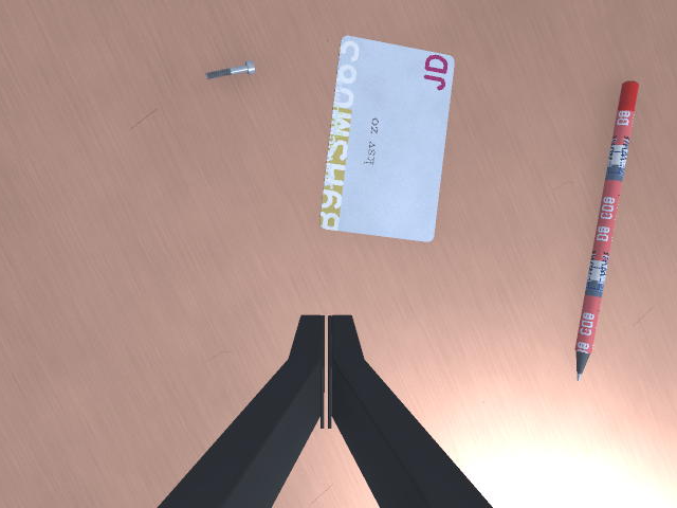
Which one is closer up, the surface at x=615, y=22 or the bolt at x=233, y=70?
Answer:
The bolt at x=233, y=70 is the nearer one.
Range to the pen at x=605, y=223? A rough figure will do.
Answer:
0.29 metres or so.
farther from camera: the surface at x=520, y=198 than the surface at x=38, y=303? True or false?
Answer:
true
